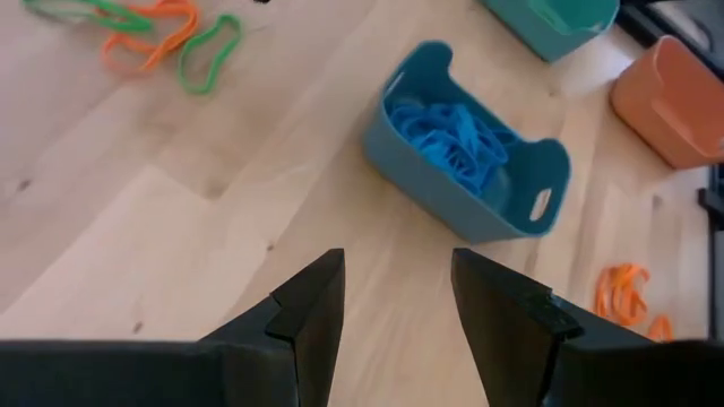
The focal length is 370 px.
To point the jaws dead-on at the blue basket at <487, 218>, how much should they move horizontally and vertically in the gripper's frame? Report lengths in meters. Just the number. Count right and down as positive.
(0.072, 0.038)
